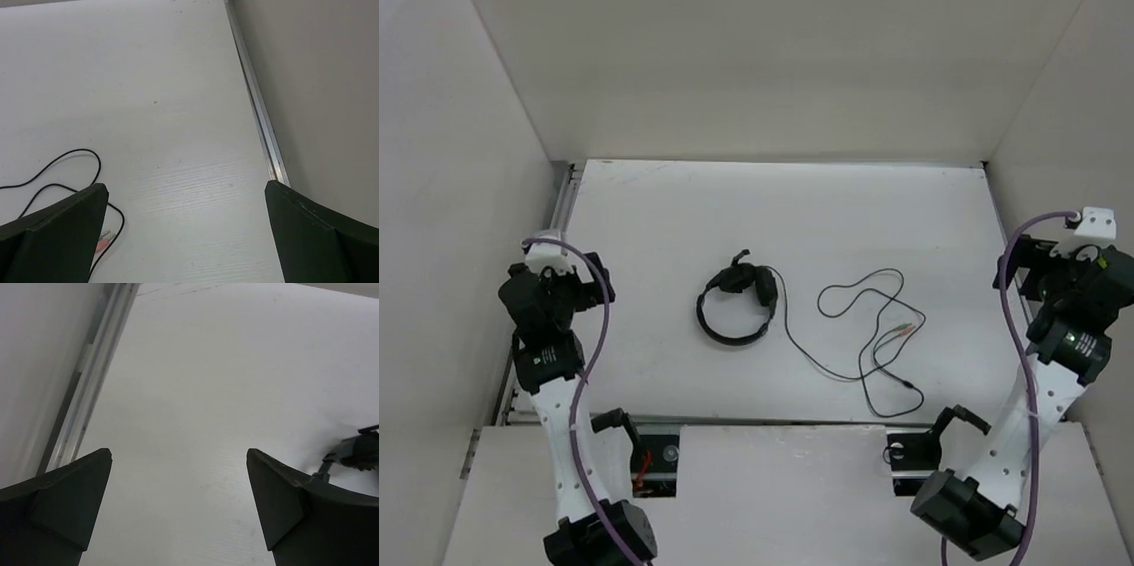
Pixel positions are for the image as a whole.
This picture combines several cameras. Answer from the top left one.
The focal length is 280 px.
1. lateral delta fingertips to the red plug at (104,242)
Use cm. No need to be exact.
About 13 cm to the left, I think.
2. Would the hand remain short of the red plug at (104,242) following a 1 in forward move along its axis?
yes
